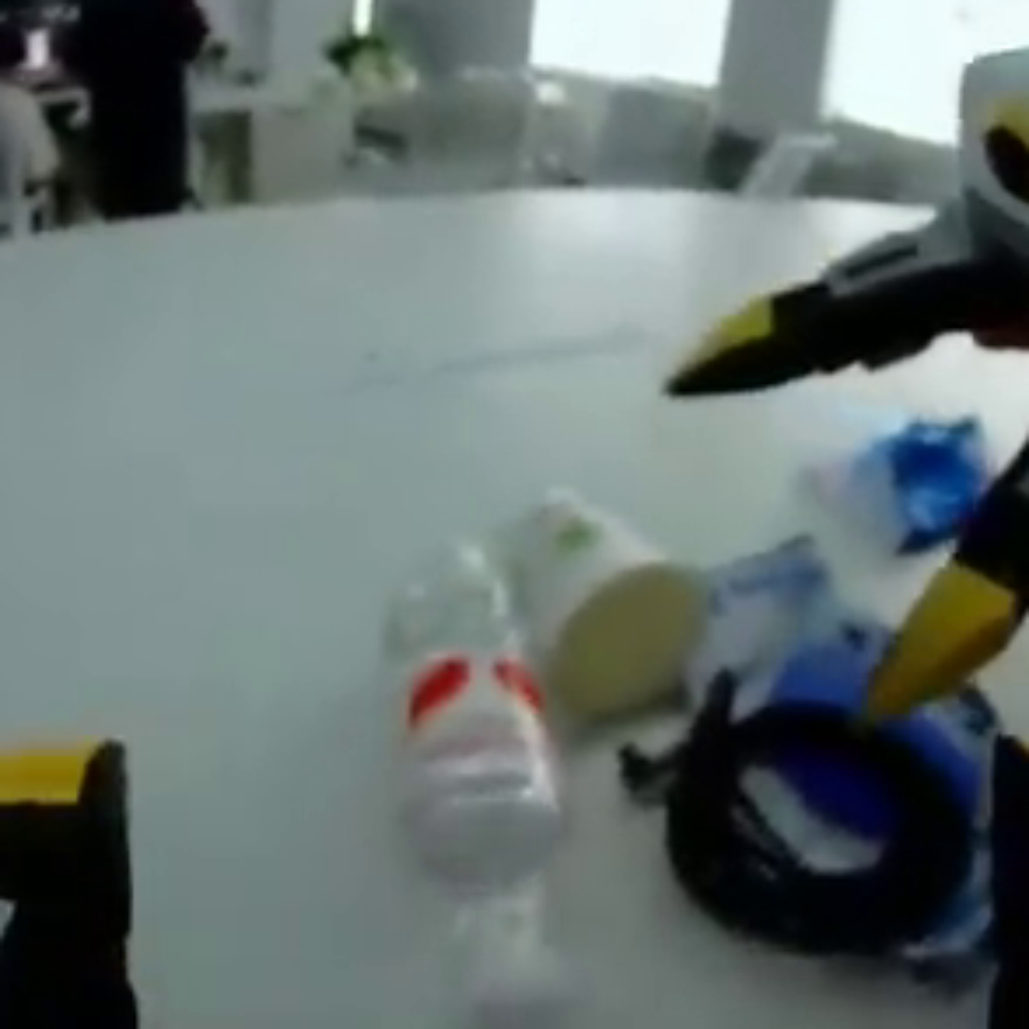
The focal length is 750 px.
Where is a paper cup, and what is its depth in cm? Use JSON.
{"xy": [607, 610], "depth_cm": 26.0}
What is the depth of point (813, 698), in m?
0.277
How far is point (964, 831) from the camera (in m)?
0.218
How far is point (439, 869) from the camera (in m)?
0.210
